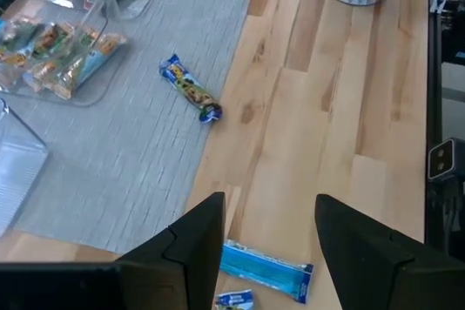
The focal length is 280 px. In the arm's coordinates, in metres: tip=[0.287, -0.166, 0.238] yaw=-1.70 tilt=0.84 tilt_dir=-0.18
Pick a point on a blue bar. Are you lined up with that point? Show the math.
Blue bar: at (265, 270)
Going straight down, the gripper lands at: (247, 273)
Error right in the image ≈ 0.020 m
Error up in the image ≈ 0.003 m
Image right, in the arm's axes = (cos(yaw), sin(yaw)) = (cos(-1.70), sin(-1.70)) = (-0.129, -0.992)
Image up, in the arm's axes = (-sin(yaw), cos(yaw)) = (0.992, -0.129)
Move = error right × image right + error up × image up = 0.020 × (-0.129, -0.992) + 0.003 × (0.992, -0.129) = (0.000, -0.020) m
New position = tip + move = (0.287, -0.166) + (0.000, -0.020) = (0.287, -0.186) m
Distance to move = √(0.000² + (-0.020)²) = 0.02000 m
Lined up (within 0.02 m)? 0.02000 ≥ 0.02, so no
